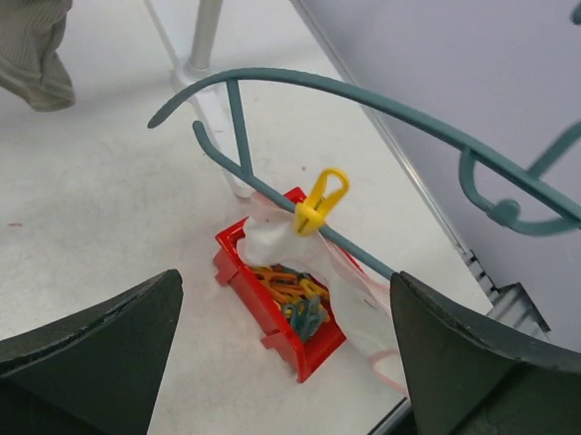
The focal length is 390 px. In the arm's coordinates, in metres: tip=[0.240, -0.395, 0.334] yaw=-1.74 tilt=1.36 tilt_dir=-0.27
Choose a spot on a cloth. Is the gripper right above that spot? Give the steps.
Cloth: at (24, 20)
Going straight down, the gripper lands at: (170, 368)
Offset right in the image ≈ -0.129 m
Offset up in the image ≈ 0.133 m
Image right, in the arm's axes = (cos(yaw), sin(yaw)) = (cos(-1.74), sin(-1.74)) = (-0.168, -0.986)
Image up, in the arm's axes = (-sin(yaw), cos(yaw)) = (0.986, -0.168)
Move = offset right × image right + offset up × image up = -0.129 × (-0.168, -0.986) + 0.133 × (0.986, -0.168) = (0.153, 0.105) m
Target = tip + move = (0.240, -0.395) + (0.153, 0.105) = (0.393, -0.290) m
Distance to move = √(0.153² + 0.105²) = 0.186 m
Lined up (within 0.02 m)? 0.186 ≥ 0.02, so no
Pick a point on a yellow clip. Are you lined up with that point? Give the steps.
Yellow clip: at (312, 212)
Going straight down, the gripper lands at: (170, 368)
Offset right in the image ≈ 0.033 m
Offset up in the image ≈ 0.058 m
Image right, in the arm's axes = (cos(yaw), sin(yaw)) = (cos(-1.74), sin(-1.74)) = (-0.168, -0.986)
Image up, in the arm's axes = (-sin(yaw), cos(yaw)) = (0.986, -0.168)
Move = offset right × image right + offset up × image up = 0.033 × (-0.168, -0.986) + 0.058 × (0.986, -0.168) = (0.052, -0.042) m
Target = tip + move = (0.240, -0.395) + (0.052, -0.042) = (0.292, -0.437) m
Distance to move = √(0.052² + (-0.042)²) = 0.067 m
Lined up (within 0.02 m)? 0.067 ≥ 0.02, so no
